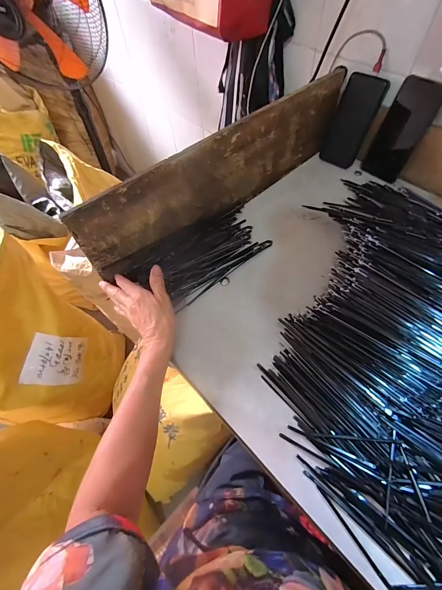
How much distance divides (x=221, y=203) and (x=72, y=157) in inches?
29.70

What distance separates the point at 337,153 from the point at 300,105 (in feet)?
0.483

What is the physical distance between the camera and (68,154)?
3.271ft

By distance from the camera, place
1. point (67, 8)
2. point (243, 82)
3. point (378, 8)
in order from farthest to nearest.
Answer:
point (67, 8) → point (243, 82) → point (378, 8)

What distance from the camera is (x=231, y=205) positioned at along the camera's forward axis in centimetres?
55.9

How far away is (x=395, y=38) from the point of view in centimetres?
48.0

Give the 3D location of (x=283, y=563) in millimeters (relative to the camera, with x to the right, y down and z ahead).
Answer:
(51, 220, 233)

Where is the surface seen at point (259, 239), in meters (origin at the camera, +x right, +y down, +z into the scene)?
(0.069, -0.099, 0.506)

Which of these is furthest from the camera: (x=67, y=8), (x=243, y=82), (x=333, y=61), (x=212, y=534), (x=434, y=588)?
(x=67, y=8)

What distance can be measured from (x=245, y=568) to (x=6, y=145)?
1619mm

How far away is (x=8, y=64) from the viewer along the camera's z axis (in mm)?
852

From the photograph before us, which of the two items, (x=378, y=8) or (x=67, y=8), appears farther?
(x=67, y=8)

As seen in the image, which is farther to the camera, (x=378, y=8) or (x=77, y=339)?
(x=77, y=339)

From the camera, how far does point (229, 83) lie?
0.671 m

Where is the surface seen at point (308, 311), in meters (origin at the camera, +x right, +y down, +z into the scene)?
(0.130, 0.025, 0.422)

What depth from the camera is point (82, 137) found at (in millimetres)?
1505

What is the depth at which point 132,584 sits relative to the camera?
0.205 m

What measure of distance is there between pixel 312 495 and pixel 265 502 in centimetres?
18.6

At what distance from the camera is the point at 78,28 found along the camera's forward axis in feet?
2.695

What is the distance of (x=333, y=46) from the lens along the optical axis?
549mm

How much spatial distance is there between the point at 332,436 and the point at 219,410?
14.1 centimetres

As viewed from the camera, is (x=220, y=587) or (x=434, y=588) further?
(x=434, y=588)

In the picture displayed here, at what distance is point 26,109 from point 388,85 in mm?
1351
